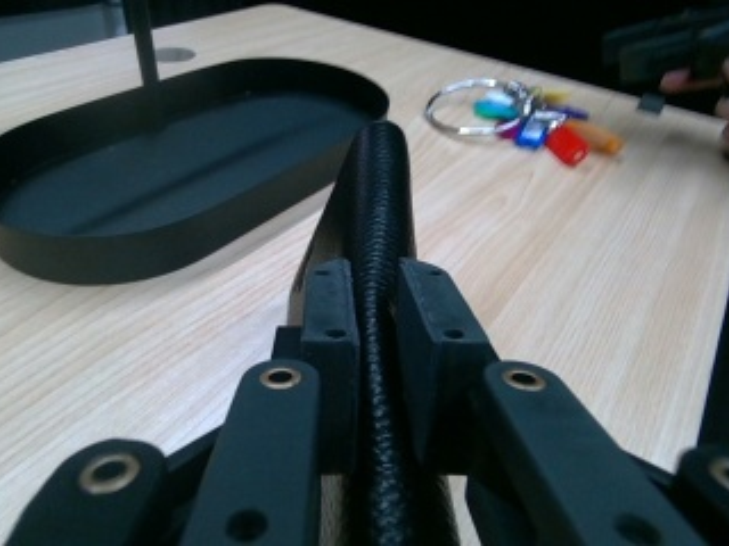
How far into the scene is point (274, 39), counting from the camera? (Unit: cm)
Roughly 56.8 cm from the viewpoint.

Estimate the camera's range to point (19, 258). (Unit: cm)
22.9 cm.

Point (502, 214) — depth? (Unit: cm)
The camera is 32.6 cm from point (502, 214).

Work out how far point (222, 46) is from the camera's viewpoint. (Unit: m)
Looks like 0.534 m.

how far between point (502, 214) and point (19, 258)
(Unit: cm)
27.7 cm

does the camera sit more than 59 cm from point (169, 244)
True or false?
False.

